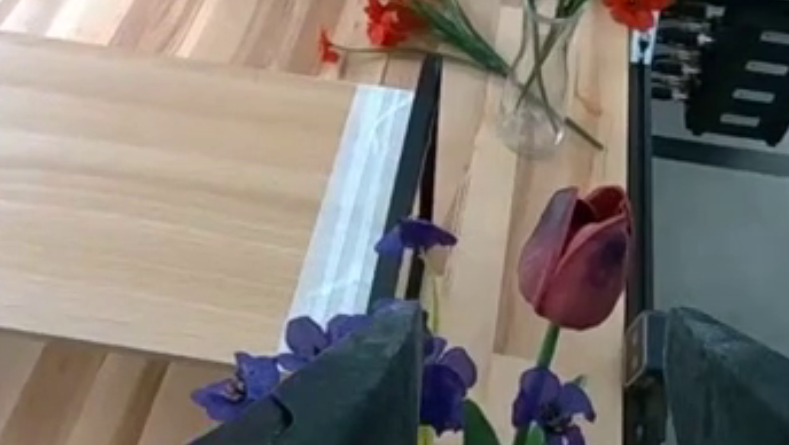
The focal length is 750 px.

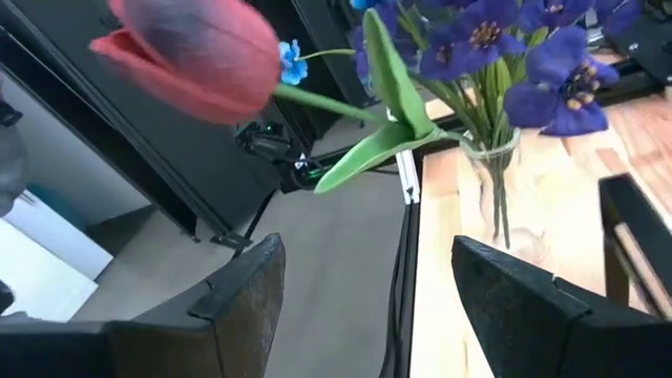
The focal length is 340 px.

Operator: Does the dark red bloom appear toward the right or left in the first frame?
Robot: Right.
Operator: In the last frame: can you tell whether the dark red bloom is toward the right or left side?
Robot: Left.
